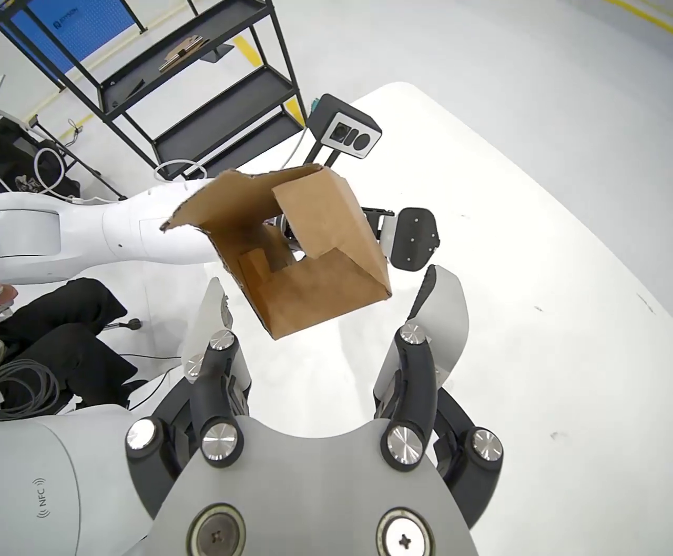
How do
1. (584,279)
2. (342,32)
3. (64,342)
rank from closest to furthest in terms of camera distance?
(584,279) < (64,342) < (342,32)

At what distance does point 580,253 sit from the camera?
1.130 feet

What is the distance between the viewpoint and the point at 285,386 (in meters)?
0.377

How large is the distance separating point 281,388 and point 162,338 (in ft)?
3.421

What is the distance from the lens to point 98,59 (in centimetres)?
258.8

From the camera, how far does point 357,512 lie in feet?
0.149

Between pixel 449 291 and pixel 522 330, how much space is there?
1.085 feet

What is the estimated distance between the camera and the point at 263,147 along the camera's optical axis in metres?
1.391

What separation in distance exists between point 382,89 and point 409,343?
0.673 meters

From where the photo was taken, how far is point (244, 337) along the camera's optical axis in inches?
16.70

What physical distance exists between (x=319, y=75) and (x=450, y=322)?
7.001ft

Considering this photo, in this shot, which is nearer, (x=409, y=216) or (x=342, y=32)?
(x=409, y=216)

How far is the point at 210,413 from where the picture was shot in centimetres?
6.6

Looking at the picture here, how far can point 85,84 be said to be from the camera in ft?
7.708

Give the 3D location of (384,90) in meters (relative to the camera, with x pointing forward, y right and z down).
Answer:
(0.571, 0.135, -0.408)

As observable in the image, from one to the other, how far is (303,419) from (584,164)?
1.596 m

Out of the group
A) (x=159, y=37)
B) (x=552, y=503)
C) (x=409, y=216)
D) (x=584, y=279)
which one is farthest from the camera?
(x=159, y=37)

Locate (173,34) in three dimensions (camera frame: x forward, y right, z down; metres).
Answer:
(0.995, -0.655, -0.984)

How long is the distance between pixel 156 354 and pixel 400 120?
4.328 ft

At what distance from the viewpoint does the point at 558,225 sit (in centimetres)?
36.8

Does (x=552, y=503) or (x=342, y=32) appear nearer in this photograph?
(x=552, y=503)

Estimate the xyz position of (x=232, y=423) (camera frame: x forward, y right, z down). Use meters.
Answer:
(0.061, -0.024, 0.040)

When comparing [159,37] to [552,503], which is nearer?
[552,503]
